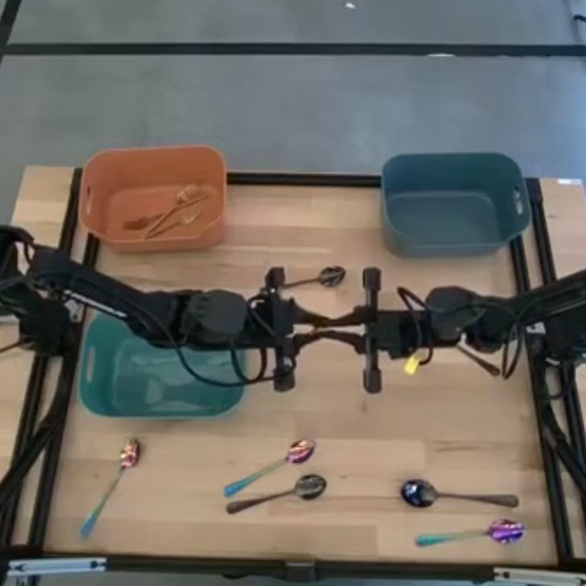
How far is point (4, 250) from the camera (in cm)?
70.3
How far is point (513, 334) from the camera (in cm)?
79.2
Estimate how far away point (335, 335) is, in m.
0.82
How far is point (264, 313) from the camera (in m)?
0.78
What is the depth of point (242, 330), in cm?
80.0
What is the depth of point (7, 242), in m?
0.71
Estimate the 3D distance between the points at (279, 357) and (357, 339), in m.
0.12
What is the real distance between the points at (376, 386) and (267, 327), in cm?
17.8
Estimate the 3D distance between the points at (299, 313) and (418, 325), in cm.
17.4
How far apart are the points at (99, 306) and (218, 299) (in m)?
0.16
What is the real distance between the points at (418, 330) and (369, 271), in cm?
11.0
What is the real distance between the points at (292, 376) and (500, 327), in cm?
30.1
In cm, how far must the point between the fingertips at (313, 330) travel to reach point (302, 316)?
2.7
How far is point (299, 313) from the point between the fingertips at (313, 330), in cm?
3.3
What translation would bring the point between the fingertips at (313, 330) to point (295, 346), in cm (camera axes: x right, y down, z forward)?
-2.6, 2.2, -1.2
